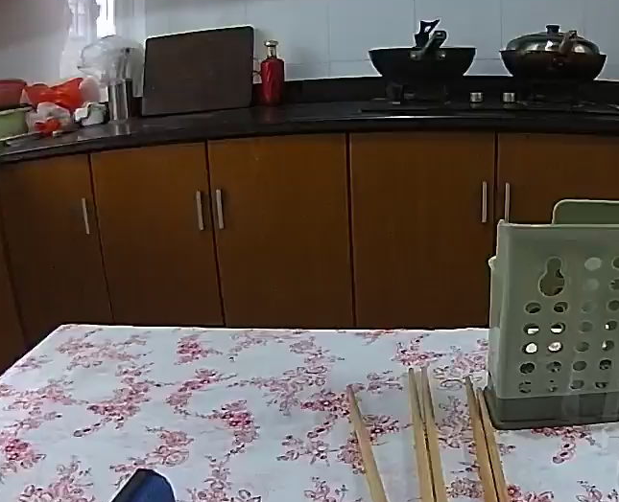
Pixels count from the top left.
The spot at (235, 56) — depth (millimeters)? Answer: 2002
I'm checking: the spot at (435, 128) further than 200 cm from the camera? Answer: No.
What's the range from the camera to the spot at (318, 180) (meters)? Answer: 1.537
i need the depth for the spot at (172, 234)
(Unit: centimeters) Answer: 165.1
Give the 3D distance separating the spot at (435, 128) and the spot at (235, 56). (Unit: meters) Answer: 0.886
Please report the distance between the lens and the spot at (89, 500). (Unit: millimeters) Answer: 322
